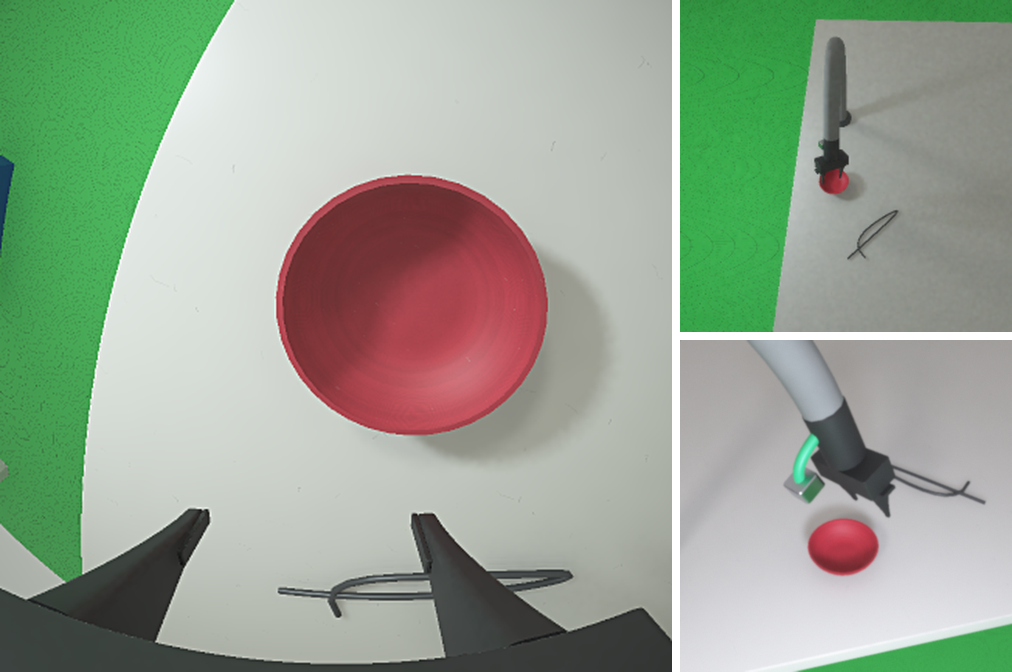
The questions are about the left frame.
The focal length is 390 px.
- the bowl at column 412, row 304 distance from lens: 17.7 cm
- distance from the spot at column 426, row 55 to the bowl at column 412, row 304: 11.6 cm
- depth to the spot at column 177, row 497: 27.7 cm
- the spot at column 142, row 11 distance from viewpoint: 85.0 cm
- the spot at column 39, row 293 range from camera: 135.2 cm
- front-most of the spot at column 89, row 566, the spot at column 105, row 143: the spot at column 89, row 566
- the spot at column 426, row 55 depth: 13.7 cm
